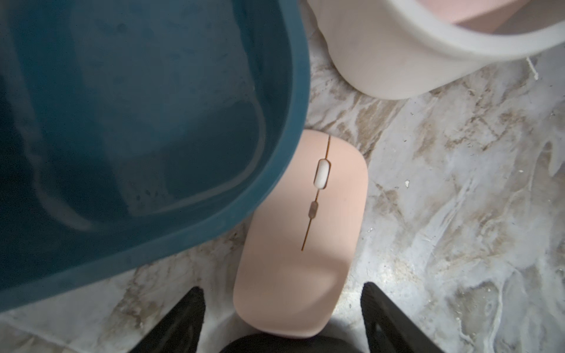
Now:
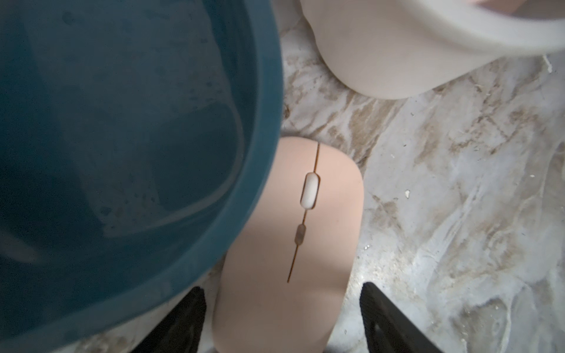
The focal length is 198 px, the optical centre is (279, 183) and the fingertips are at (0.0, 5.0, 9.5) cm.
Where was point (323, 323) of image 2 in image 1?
[330, 294]
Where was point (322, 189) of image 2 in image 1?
[333, 173]
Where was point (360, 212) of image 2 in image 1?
[364, 194]
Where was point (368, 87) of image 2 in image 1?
[373, 89]
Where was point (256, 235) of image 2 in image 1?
[276, 205]
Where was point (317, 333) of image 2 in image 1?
[324, 303]
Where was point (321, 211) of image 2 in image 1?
[331, 191]
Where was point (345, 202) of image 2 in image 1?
[352, 184]
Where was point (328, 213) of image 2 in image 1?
[337, 192]
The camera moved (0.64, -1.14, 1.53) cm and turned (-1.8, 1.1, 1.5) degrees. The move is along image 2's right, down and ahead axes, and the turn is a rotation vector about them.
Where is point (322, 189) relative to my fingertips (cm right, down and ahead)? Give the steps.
In image 1: (333, 173)
Lens distortion: small
Without the rotation = (333, 173) rotated by (1.8, -1.1, -1.5) degrees = (329, 165)
Parallax in y = 165 - 189 = -24 px
Pixels from centre = 165 - 183 = -18 px
Depth = (focal length × move down - pixels from centre × move ahead) / parallax = (198 × (-1.14) - (-18) × 1.53) / (-24) = (-225.72 - (-27.54)) / (-24) = -198.18 / (-24) = 8.3 cm
Right of the camera = (x - centre x) × depth / focal length = (322 - 279) × 8.3 / 198 = 1.8 cm
Down from the camera = (y - centre y) × depth / focal length = (189 - 183) × 8.3 / 198 = 0.3 cm
From the fingertips = (right, down, depth) - fingertips = (1.8, 0.3, 8.3) - (0.0, 5.0, 9.5) = (1.8, -4.7, -1.2) cm
Between the fingers? no
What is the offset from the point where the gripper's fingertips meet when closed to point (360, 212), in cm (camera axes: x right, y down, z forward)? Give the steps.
In image 1: (364, 194)
Lens distortion: small
Without the rotation = (364, 194) rotated by (1.8, -1.1, -1.5) degrees = (360, 186)
Parallax in y = 186 - 212 = -26 px
Pixels from centre = 186 - 183 = 3 px
Depth = (focal length × move down - pixels from centre × move ahead) / parallax = (198 × (-1.14) - 3 × 1.53) / (-26) = (-225.72 - 4.59) / (-26) = -230.31 / (-26) = 8.9 cm
Right of the camera = (x - centre x) × depth / focal length = (360 - 279) × 8.9 / 198 = 3.6 cm
Down from the camera = (y - centre y) × depth / focal length = (212 - 183) × 8.9 / 198 = 1.3 cm
From the fingertips = (right, down, depth) - fingertips = (3.6, 1.3, 8.9) - (0.0, 5.0, 9.5) = (3.6, -3.7, -0.6) cm
Between the fingers? no
